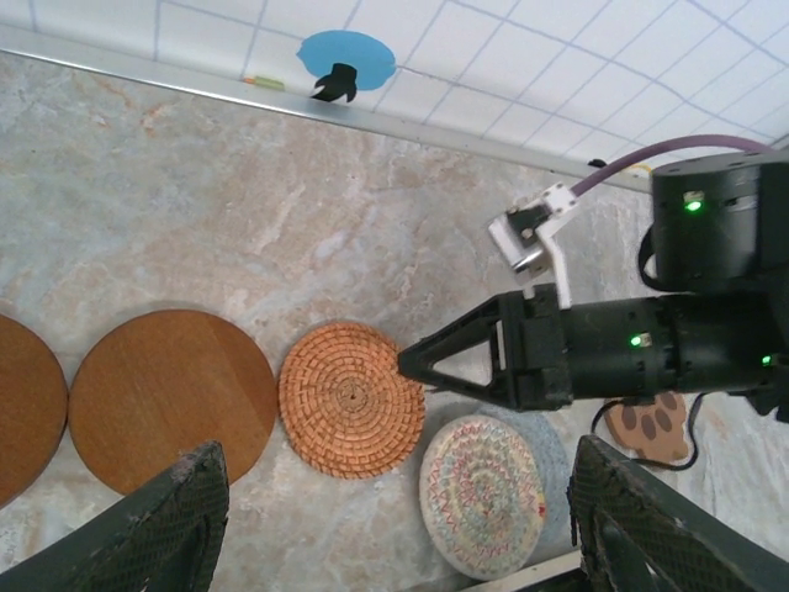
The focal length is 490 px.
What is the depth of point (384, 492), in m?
0.317
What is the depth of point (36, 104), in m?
0.313
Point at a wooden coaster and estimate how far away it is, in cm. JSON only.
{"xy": [176, 379], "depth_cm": 27.6}
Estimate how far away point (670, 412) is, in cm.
47.9
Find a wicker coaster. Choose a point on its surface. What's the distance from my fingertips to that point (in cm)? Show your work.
Where the fingertips would meet: at (399, 464), depth ≈ 9.6 cm
Wicker coaster: at (351, 413), depth ≈ 32.3 cm
Ahead = object depth − fingertip depth = 32.3 − 9.6 = 22.7 cm
Right of the fingertips ≈ -2.9 cm
Down from the fingertips ≈ 4.4 cm
Total distance = √(ahead² + right² + down²) = √(22.7² + (-2.9)² + 4.4²) = 23.3 cm
